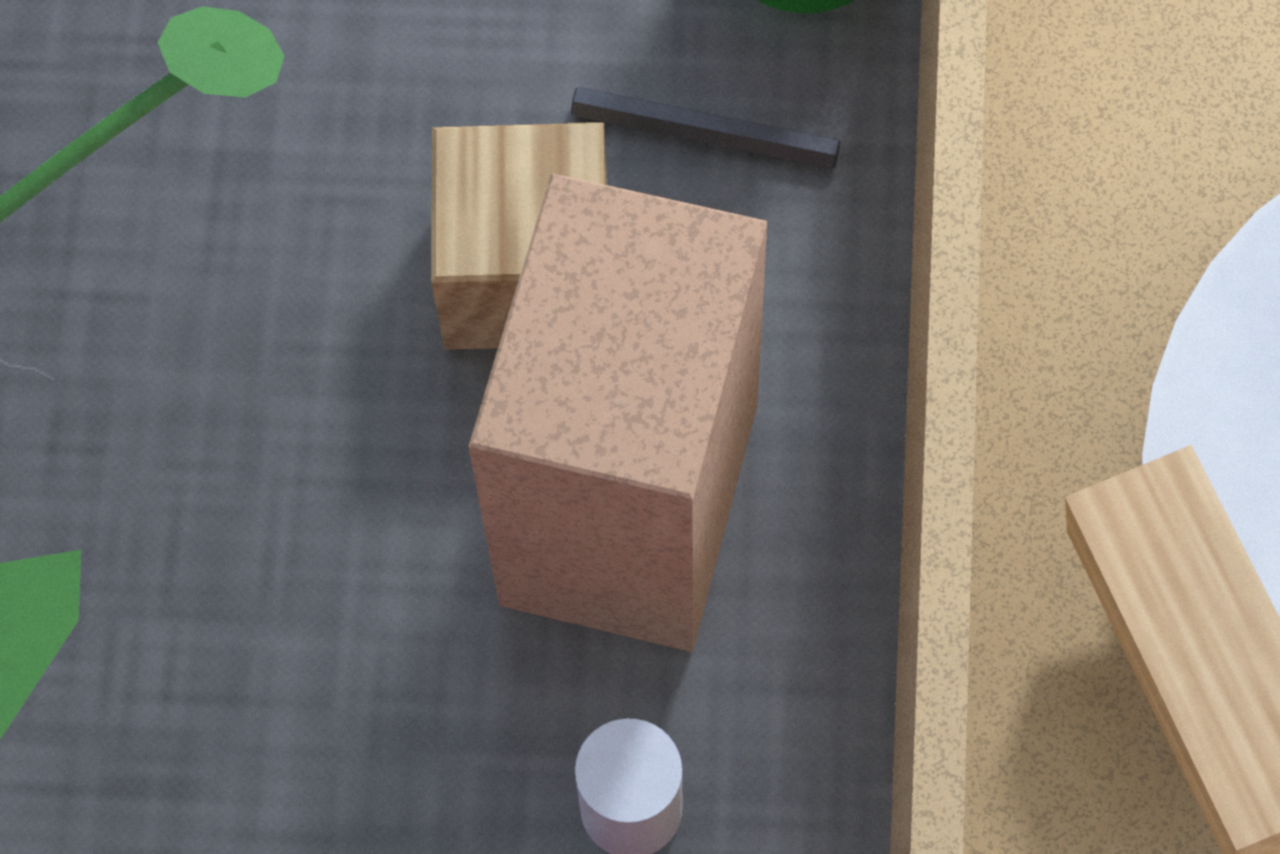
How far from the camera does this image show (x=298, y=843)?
0.646 m

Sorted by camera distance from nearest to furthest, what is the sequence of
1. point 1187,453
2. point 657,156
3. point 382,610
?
1. point 1187,453
2. point 382,610
3. point 657,156

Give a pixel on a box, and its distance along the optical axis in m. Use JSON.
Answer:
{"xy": [621, 409], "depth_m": 0.577}

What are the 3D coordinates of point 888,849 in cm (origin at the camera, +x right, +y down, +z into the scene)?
(5.5, 9.4, 64.3)

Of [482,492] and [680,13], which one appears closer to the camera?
[482,492]

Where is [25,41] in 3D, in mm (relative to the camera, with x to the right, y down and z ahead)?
(-154, -96, 725)

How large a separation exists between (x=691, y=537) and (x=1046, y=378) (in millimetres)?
130

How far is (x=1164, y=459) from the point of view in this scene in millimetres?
625

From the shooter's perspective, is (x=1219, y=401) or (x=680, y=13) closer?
(x=1219, y=401)

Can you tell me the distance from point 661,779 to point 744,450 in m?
0.092

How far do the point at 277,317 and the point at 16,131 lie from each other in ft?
0.276

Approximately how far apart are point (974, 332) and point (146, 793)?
21.2cm

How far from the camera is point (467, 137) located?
0.668 metres

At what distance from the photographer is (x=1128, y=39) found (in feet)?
2.350

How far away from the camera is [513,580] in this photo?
2.118ft

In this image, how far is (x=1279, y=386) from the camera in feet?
2.195

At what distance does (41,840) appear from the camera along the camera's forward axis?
64.7cm

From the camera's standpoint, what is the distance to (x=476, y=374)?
688 mm
